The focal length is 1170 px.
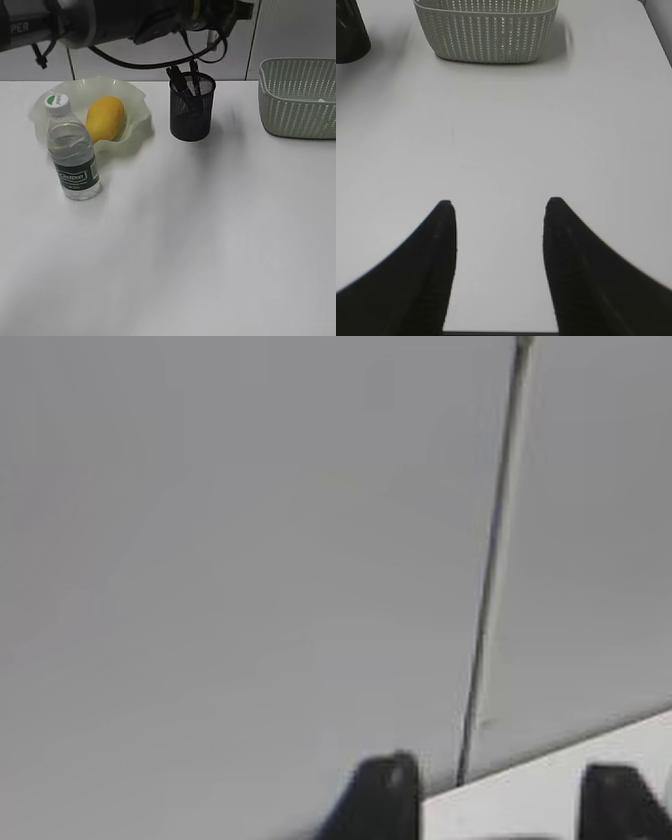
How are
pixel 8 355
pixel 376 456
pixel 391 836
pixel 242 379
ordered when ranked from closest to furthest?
1. pixel 391 836
2. pixel 8 355
3. pixel 242 379
4. pixel 376 456

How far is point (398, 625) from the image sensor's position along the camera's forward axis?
33.5 cm

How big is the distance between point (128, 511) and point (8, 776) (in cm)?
8.3

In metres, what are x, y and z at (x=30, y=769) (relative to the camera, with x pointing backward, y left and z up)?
(-0.314, 0.077, -0.046)

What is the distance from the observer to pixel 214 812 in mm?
356

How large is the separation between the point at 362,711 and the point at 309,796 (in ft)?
0.117

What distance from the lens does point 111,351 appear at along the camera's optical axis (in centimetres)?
24.4

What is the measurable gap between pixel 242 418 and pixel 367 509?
4.8 centimetres

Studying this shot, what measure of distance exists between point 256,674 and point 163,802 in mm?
50

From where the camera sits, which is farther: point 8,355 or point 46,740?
point 46,740

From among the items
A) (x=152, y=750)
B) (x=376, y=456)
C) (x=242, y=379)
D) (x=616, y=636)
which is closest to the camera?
(x=242, y=379)

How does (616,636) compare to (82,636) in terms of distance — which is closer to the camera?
(82,636)

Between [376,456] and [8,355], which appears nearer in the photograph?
[8,355]

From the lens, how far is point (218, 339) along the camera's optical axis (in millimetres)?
252

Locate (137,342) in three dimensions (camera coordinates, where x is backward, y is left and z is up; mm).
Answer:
(-245, 40, 50)

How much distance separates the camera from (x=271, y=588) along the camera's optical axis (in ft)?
1.002

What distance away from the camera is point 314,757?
1.179ft

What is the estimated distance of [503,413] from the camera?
0.297 meters

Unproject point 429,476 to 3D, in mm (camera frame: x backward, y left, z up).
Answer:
(-301, -24, 29)

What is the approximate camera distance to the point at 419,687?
1.175 ft

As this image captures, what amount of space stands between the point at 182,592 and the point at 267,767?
7.9 cm

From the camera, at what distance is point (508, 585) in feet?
1.127

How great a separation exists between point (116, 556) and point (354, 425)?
2.49 inches
